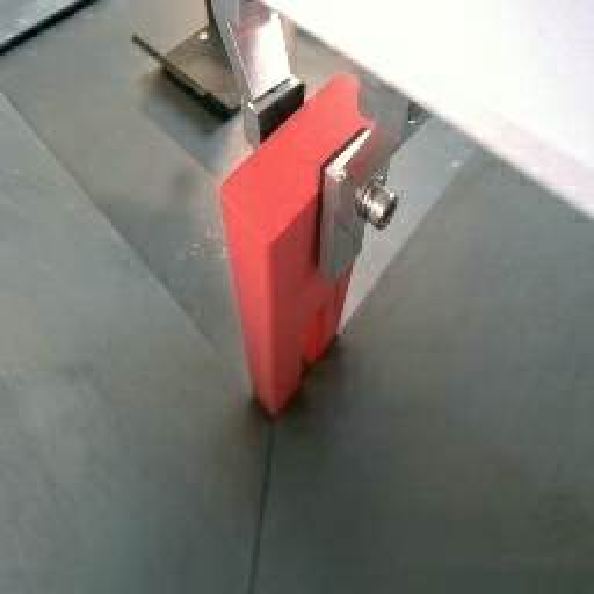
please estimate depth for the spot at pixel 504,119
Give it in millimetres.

64

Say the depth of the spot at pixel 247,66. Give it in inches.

5

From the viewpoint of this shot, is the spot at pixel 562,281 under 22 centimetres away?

yes

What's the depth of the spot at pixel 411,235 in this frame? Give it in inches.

11

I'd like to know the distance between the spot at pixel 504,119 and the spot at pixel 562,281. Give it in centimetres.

11

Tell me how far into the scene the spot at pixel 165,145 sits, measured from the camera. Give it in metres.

0.36

